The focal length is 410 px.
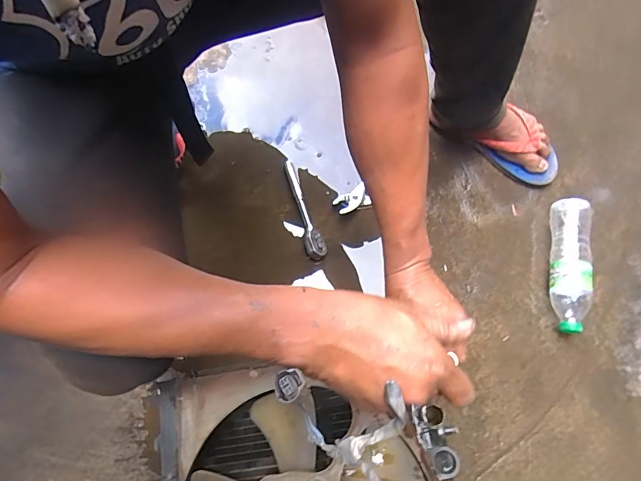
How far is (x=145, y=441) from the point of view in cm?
62.1

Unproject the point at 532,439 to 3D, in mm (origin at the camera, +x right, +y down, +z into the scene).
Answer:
(320, 302, 635)

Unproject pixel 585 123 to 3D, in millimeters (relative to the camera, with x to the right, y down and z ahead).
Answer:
(503, -224, 801)

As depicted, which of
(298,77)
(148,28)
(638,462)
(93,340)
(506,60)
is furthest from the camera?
(298,77)

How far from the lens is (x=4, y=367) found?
0.64 metres

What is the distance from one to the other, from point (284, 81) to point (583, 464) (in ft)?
2.71

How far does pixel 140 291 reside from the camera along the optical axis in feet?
0.96

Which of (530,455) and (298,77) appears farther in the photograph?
(298,77)

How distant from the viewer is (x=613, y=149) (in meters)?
0.78

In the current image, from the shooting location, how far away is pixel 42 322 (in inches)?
10.88

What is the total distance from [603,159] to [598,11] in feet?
1.15

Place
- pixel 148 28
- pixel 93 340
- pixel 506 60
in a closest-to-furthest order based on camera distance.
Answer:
pixel 93 340, pixel 148 28, pixel 506 60

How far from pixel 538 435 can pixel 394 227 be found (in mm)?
444

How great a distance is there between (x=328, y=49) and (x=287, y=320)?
67.3 cm

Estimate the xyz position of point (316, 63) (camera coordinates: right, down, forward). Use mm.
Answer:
(-10, -352, 816)

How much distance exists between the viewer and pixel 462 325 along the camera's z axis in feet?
1.11

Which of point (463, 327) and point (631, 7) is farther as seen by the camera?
point (631, 7)

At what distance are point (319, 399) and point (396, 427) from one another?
0.654 feet

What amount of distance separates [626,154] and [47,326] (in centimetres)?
93.0

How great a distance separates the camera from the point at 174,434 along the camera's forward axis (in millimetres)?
517

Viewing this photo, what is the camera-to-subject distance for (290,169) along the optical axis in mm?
750

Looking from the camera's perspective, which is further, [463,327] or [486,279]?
[486,279]

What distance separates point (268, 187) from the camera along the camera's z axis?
0.75 m
